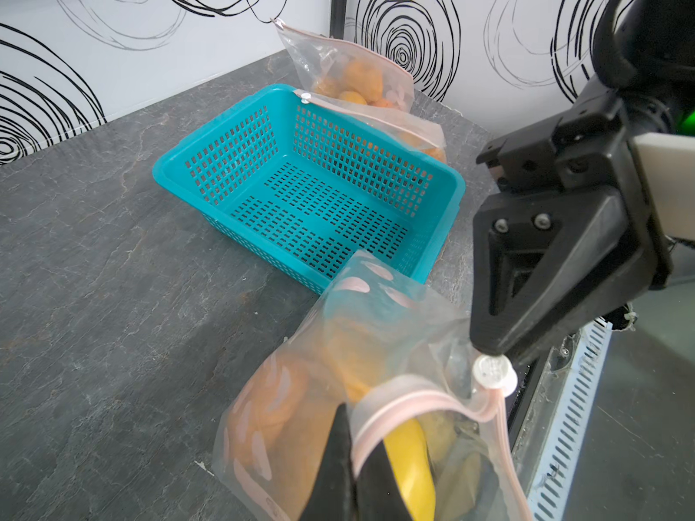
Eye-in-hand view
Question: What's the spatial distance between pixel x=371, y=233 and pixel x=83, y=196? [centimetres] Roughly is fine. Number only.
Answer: 45

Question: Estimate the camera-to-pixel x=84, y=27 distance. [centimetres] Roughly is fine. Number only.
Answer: 46

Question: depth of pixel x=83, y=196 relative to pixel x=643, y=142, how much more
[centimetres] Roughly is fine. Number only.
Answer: 33

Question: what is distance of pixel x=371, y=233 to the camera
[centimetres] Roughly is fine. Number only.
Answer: 48

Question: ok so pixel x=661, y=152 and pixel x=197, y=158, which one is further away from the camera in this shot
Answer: pixel x=197, y=158

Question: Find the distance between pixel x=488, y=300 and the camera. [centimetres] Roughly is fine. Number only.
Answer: 14

